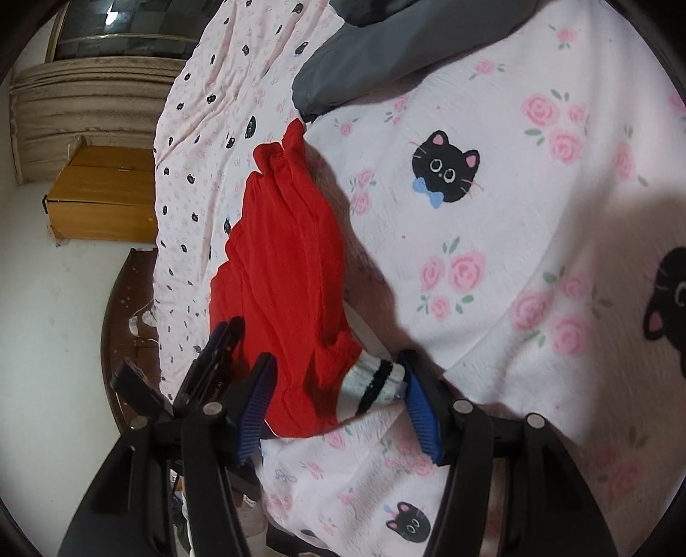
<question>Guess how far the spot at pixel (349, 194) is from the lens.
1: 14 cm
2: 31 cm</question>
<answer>1: 14 cm</answer>
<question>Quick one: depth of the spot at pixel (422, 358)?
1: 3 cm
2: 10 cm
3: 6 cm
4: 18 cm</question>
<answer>2: 10 cm</answer>
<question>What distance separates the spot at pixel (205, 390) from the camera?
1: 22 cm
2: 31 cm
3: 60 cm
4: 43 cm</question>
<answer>1: 22 cm</answer>
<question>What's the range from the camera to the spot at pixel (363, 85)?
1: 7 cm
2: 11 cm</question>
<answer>2: 11 cm</answer>
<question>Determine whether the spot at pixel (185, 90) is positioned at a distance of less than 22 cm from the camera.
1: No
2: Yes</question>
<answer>1: No</answer>
